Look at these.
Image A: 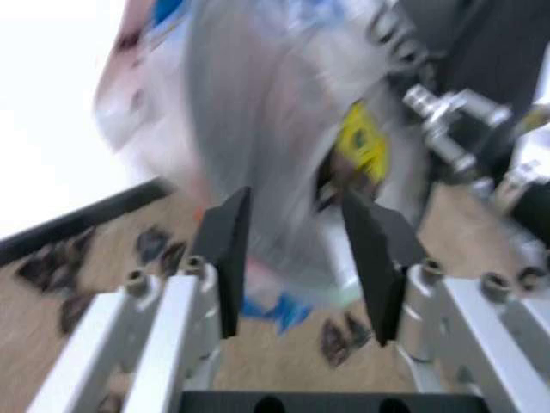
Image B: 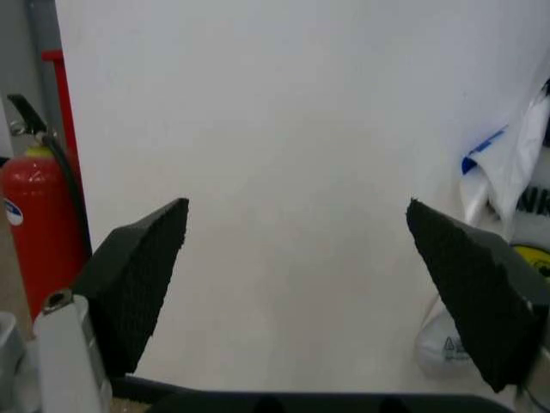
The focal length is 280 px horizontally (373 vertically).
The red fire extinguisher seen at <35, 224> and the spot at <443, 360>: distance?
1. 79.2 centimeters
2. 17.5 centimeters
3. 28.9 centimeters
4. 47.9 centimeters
1.
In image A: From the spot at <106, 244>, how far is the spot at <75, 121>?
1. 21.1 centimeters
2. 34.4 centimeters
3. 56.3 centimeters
1.
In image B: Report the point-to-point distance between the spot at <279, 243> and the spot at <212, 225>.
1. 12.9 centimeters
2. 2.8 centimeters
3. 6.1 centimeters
1.
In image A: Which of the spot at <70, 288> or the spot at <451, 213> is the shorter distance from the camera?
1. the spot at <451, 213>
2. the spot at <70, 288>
2.
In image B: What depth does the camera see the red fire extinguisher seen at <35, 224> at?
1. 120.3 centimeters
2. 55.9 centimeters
2.
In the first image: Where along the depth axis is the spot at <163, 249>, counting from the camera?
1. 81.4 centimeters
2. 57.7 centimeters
2.
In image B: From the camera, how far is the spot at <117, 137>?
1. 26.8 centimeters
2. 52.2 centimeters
2.
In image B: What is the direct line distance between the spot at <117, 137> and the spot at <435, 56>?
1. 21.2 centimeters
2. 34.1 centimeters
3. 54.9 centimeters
3.
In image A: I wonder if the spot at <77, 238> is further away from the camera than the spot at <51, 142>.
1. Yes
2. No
1.
